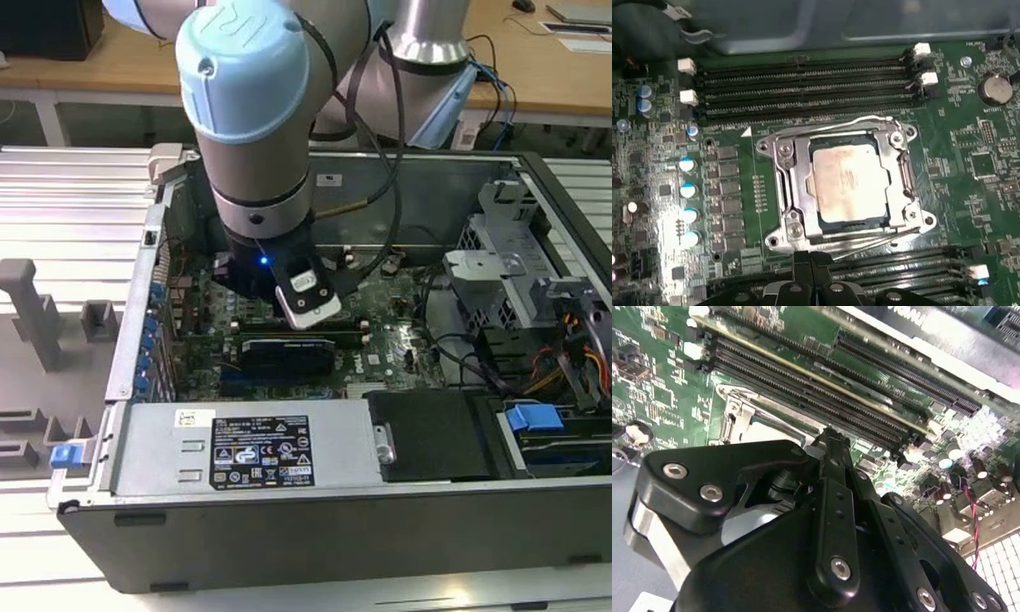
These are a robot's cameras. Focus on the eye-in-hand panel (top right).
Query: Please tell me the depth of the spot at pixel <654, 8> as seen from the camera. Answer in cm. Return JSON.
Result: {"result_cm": 15.5}
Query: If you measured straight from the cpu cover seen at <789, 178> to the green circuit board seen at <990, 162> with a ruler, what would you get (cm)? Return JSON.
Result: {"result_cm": 13.2}
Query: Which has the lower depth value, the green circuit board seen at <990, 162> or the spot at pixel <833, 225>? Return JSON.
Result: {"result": "spot at pixel <833, 225>"}
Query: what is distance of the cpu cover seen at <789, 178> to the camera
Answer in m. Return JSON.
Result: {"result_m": 0.192}
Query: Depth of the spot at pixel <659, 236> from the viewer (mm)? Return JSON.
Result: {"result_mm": 178}
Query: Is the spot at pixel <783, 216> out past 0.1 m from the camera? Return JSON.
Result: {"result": true}
